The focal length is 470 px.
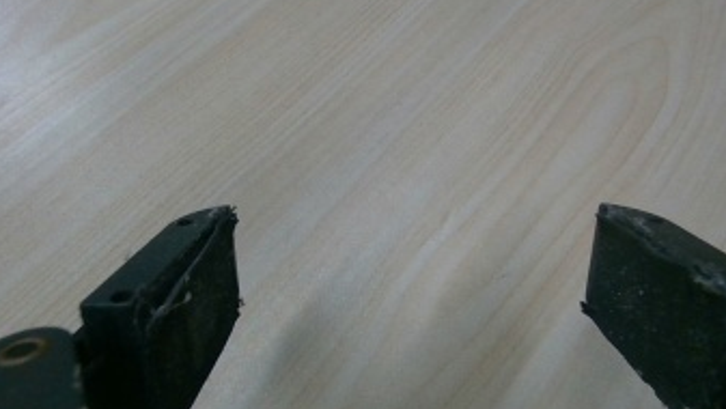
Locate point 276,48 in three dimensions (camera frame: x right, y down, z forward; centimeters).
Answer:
(-3.2, -5.8, 17.2)

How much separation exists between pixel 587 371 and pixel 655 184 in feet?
0.203

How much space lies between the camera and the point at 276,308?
0.128m

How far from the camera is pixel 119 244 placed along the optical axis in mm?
140

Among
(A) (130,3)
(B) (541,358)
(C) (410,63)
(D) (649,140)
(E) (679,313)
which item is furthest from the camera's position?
(A) (130,3)

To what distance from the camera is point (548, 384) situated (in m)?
0.115

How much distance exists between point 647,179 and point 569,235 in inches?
1.28

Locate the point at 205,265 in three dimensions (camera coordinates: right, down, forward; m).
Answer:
(-0.026, 0.010, 0.079)

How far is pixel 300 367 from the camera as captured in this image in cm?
12.1

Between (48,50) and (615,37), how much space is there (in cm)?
21.1

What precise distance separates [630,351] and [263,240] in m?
0.096

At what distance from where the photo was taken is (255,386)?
0.120 metres

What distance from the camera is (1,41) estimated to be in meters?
0.183

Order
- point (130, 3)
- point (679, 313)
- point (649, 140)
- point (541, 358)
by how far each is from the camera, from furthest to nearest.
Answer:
point (130, 3) > point (649, 140) > point (541, 358) > point (679, 313)

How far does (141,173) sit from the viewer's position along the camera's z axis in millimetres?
151

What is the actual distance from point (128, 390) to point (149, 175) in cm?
9.9

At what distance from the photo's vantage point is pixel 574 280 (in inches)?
4.98

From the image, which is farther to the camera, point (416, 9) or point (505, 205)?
point (416, 9)

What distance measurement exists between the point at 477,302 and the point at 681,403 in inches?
2.30

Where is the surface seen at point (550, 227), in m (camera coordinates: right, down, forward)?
(0.054, 0.007, 0.134)

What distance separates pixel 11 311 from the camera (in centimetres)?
13.2

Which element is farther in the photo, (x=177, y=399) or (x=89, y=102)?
(x=89, y=102)

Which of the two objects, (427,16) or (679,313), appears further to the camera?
(427,16)
